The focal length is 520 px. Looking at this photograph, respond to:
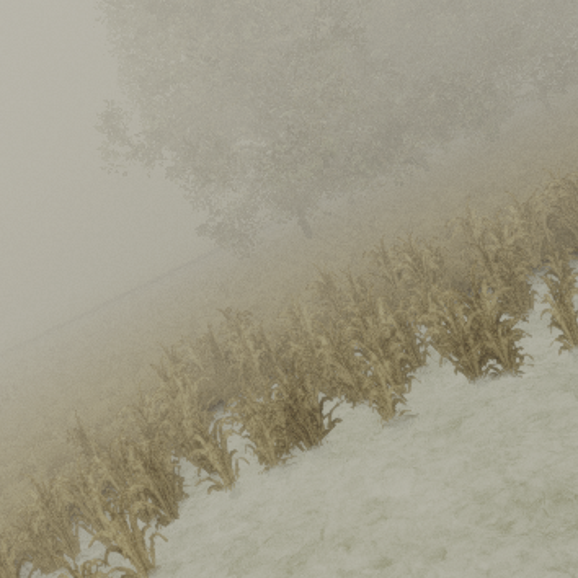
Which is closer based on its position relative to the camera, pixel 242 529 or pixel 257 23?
pixel 242 529

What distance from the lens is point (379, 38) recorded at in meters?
29.7

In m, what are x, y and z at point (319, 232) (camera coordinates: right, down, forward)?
(1.33, -2.88, 27.40)

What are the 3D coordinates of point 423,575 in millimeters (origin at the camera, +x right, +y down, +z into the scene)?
(1493, 3321, 6385)

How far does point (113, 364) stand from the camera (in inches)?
716

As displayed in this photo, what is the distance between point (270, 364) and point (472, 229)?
228 inches

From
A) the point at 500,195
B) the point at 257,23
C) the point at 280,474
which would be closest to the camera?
the point at 280,474

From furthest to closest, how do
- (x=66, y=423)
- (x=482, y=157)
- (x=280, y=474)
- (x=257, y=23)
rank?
(x=482, y=157) > (x=257, y=23) > (x=66, y=423) > (x=280, y=474)

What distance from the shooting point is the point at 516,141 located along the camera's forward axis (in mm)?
28891

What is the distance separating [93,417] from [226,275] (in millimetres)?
14529

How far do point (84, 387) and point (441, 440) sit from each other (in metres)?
12.6

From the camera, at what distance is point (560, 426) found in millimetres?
7949

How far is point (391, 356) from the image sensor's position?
31.9ft

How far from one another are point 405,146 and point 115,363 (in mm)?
17627

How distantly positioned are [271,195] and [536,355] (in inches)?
824

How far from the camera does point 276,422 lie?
869 centimetres

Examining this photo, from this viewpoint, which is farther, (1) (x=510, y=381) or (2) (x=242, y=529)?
(1) (x=510, y=381)

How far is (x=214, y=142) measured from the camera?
23042mm

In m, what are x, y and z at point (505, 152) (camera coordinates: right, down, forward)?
(10.29, -6.68, 27.67)

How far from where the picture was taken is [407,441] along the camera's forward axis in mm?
8905

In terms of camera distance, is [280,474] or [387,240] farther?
[387,240]

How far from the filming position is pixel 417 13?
26.7 metres
